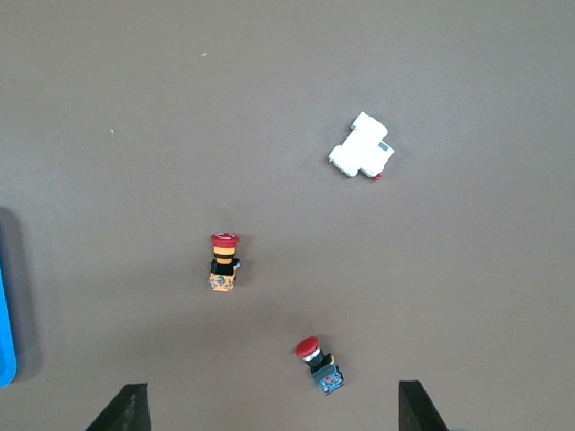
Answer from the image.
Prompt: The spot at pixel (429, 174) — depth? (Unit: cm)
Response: 59.4

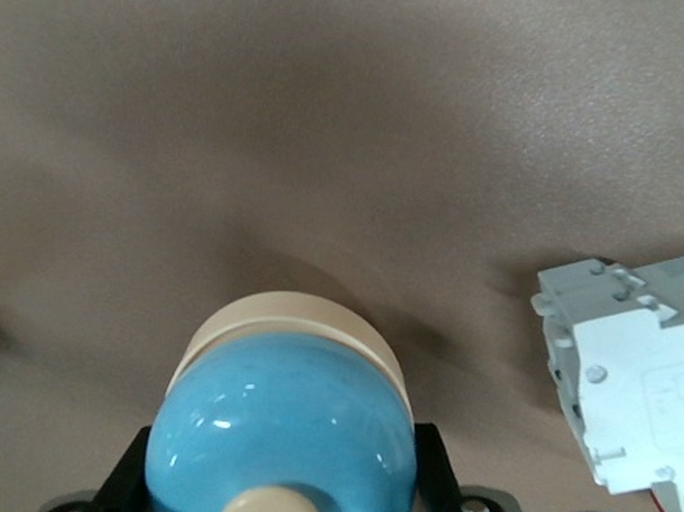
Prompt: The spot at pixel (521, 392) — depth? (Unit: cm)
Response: 16.3

